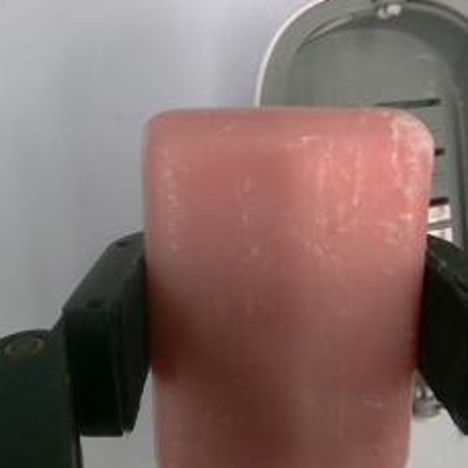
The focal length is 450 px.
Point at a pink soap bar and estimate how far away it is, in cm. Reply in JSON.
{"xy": [286, 189], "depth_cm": 7.6}
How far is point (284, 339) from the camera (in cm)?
8.1
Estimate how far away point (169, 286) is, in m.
0.082
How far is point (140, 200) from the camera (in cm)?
17.6
